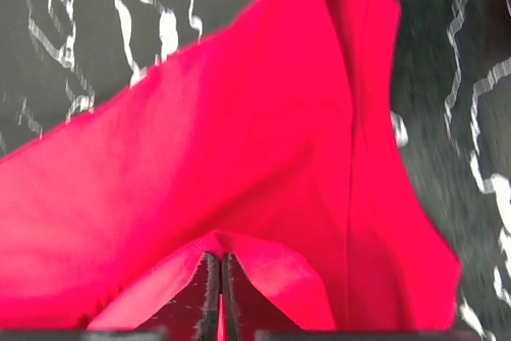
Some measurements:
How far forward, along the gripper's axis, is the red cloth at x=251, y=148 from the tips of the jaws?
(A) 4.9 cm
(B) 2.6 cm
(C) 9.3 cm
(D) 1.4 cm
C
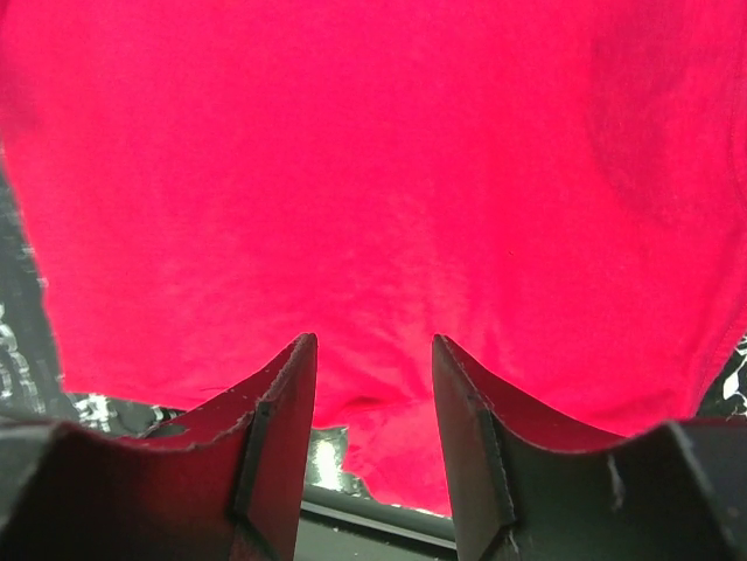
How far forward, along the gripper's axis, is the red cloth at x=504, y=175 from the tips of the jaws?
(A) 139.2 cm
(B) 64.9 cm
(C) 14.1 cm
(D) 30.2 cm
C
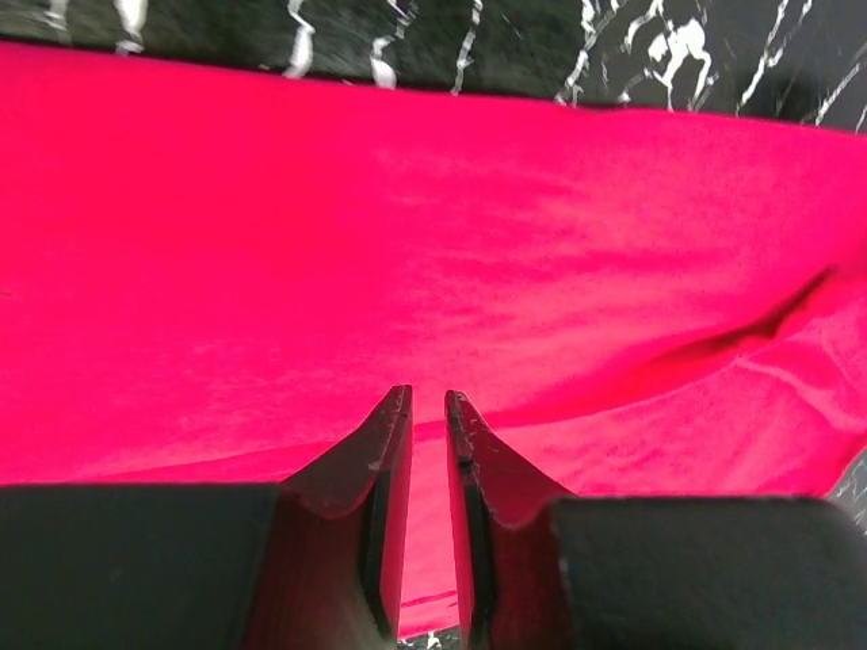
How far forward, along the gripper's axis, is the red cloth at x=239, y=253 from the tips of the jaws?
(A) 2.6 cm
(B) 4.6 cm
B
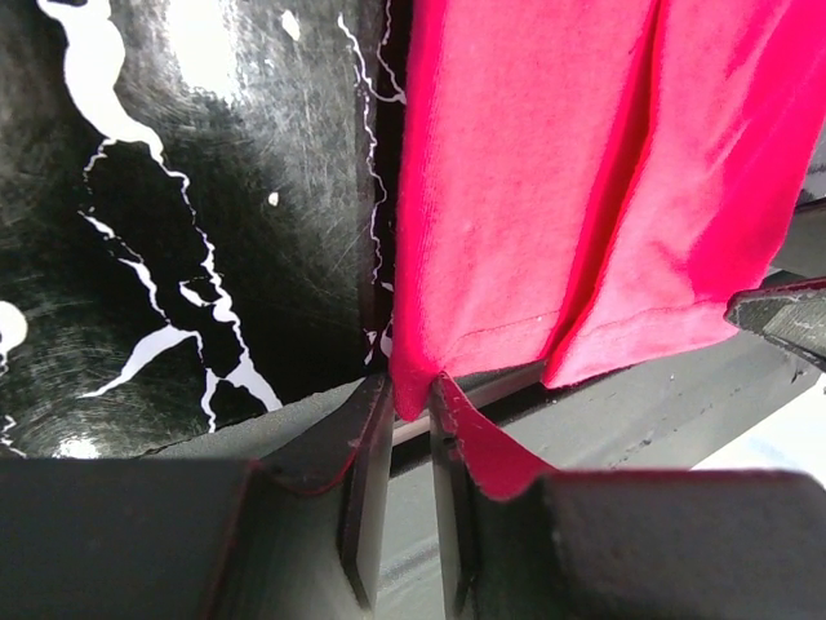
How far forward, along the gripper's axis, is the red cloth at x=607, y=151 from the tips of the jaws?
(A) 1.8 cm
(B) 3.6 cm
B
